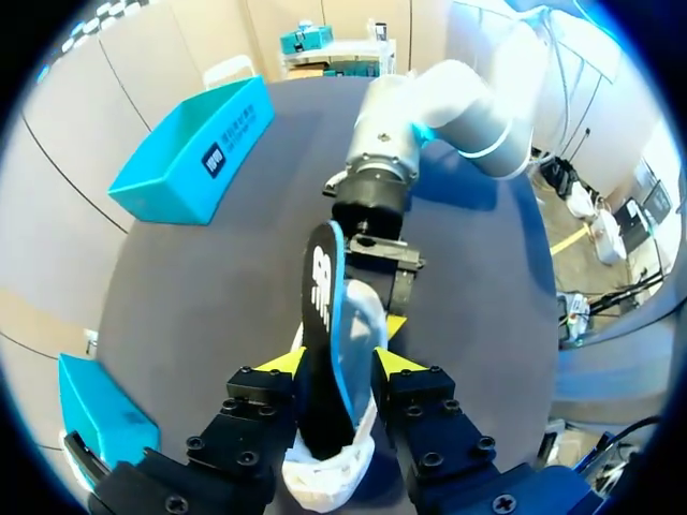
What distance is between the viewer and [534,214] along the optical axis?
32.1cm

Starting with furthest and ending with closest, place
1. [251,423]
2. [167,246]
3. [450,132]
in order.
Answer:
[167,246]
[450,132]
[251,423]

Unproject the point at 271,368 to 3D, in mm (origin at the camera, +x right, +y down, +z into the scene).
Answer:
(-32, 48, 92)

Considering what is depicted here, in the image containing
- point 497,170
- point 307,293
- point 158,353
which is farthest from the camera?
point 158,353

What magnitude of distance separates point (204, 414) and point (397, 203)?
1.264ft

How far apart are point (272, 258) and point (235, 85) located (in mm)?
487

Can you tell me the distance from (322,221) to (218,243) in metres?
0.188

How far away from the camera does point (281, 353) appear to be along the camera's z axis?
274 mm

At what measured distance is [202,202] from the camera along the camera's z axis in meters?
0.345

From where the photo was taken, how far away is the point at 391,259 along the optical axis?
0.775ft

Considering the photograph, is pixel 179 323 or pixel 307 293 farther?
pixel 179 323

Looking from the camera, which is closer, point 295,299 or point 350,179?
point 350,179

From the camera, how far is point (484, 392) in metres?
0.222

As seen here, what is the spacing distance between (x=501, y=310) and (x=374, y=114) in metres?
0.323

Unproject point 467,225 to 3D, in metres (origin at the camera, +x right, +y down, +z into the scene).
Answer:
(0.202, -0.060, 0.323)

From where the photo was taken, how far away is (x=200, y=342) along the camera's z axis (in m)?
0.286

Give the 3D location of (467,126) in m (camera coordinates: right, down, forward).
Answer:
(0.136, -0.148, 0.185)

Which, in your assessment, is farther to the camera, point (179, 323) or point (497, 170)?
point (179, 323)

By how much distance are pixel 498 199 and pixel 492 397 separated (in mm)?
338

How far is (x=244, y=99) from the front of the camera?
36.6 cm

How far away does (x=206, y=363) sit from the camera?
0.273 metres

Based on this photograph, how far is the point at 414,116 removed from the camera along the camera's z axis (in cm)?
23.4

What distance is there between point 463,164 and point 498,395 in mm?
413
